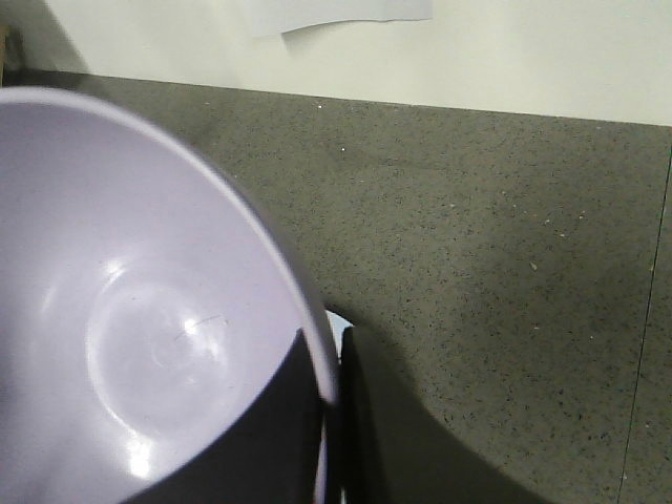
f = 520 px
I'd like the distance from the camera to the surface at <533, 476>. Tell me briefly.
Roughly 36.5 cm.
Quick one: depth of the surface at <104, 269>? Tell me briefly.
Approximately 15.5 cm.
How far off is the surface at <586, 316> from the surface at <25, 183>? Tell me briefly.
roughly 40.8 cm
